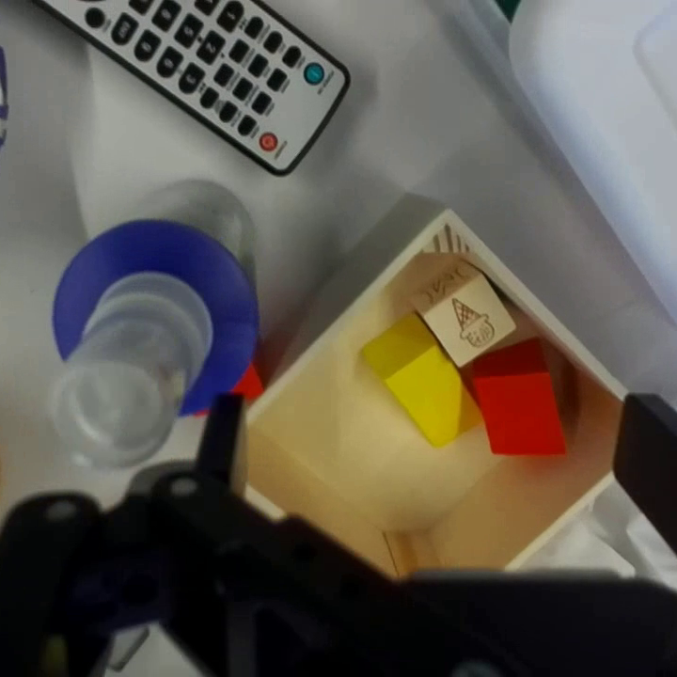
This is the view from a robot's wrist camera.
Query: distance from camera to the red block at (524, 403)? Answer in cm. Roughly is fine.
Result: 29 cm
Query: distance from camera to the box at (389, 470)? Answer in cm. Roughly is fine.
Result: 34 cm
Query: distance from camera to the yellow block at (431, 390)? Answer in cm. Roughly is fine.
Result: 30 cm
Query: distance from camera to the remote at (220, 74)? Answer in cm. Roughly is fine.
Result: 25 cm
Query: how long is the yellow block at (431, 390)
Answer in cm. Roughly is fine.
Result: 6 cm
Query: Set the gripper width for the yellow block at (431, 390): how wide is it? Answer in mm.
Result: 30 mm
